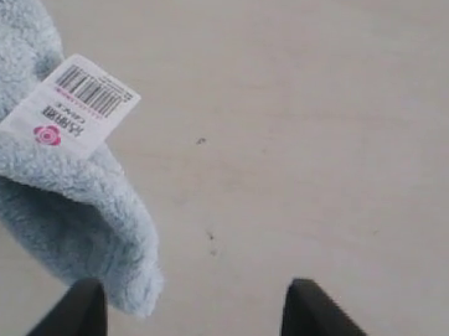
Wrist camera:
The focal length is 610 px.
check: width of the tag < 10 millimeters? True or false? False.
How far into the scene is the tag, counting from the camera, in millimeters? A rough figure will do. 209 millimeters.
